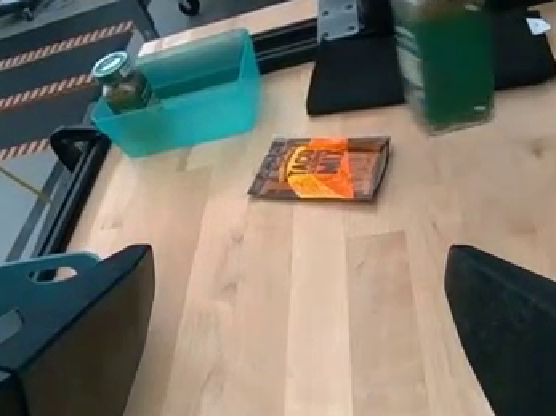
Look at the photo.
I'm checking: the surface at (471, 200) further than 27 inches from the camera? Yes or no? No
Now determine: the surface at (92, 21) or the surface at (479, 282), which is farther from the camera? The surface at (92, 21).
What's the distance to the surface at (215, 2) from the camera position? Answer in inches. 115.1 inches from the camera.
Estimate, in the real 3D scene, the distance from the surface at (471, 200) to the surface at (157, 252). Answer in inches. It comes to 11.2 inches.
